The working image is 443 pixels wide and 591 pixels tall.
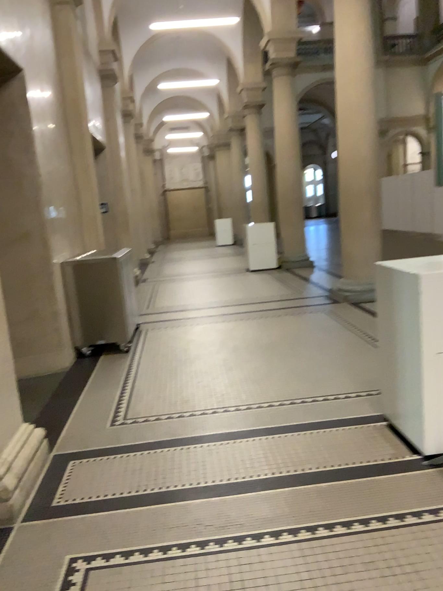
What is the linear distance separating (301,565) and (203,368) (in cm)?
261

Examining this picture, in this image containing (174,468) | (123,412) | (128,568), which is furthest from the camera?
(123,412)

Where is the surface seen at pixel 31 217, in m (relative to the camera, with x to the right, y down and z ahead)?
(-1.73, -0.71, 4.76)

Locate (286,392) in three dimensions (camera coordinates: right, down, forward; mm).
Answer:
(481, 721, 3841)

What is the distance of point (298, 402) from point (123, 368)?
181 cm

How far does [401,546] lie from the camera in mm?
2064

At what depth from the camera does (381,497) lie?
2.38m

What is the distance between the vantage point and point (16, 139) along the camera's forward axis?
15.1 feet

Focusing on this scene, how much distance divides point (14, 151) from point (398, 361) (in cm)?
366

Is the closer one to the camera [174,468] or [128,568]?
[128,568]

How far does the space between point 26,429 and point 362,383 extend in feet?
7.74

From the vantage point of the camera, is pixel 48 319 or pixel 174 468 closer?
pixel 174 468

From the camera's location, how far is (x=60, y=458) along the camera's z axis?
3.09 meters

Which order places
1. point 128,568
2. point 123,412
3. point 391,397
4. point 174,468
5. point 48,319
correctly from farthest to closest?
point 48,319 → point 123,412 → point 391,397 → point 174,468 → point 128,568

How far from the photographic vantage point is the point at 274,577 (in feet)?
6.50

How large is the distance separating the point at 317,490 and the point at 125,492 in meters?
0.97

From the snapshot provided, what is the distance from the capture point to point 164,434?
3322 millimetres

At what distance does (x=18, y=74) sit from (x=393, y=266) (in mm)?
3715

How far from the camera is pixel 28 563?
2.19 m

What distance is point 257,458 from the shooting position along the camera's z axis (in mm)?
2899

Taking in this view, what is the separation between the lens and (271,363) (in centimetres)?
452

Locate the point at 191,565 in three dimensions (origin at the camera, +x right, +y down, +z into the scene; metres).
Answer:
(-0.12, 1.07, 2.06)
